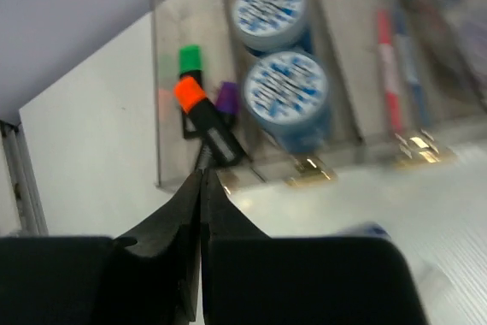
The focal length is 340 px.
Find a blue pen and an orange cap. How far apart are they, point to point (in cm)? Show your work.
Blue pen: at (404, 42), depth: about 29.6 cm
Orange cap: at (190, 93), depth: about 32.2 cm
Offset across the image: about 19.6 cm
Depth offset = 32.2 - 29.6 = 2.6 cm
Straight-line distance = sqrt(offset across the image^2 + depth offset^2) = sqrt(19.6^2 + 2.6^2) = 19.8 cm
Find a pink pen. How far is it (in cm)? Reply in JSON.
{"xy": [389, 62], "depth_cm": 29.3}
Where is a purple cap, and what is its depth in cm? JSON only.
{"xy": [227, 97], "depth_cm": 32.2}
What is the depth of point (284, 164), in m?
0.257
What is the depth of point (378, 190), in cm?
26.9
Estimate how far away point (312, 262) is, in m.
0.032
